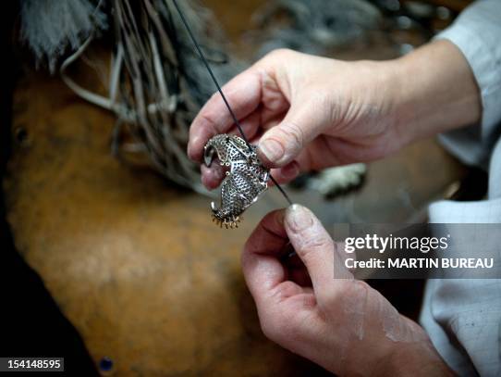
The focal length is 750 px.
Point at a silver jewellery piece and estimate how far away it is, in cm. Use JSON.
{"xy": [236, 178], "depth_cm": 47.8}
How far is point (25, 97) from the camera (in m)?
0.59
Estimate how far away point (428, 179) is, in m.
0.69
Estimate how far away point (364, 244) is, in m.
0.53
